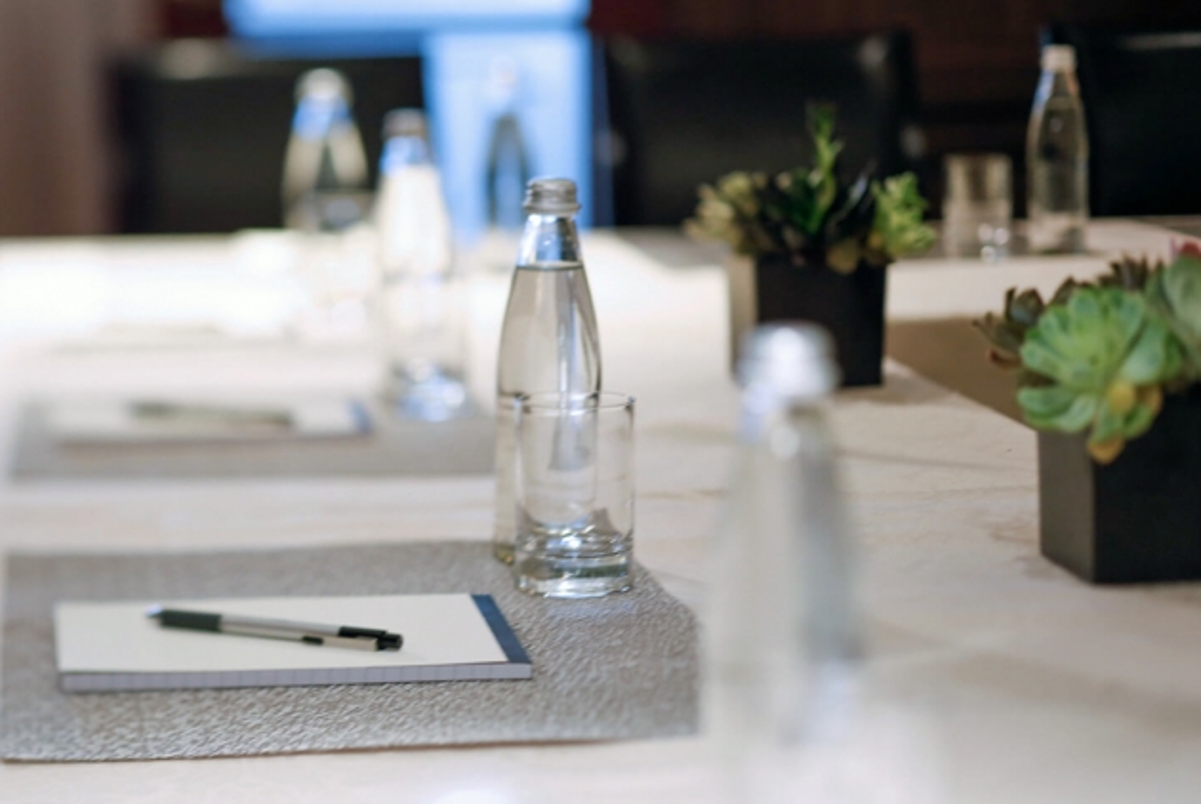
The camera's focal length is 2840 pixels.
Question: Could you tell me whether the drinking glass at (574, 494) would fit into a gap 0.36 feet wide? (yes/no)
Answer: Yes.

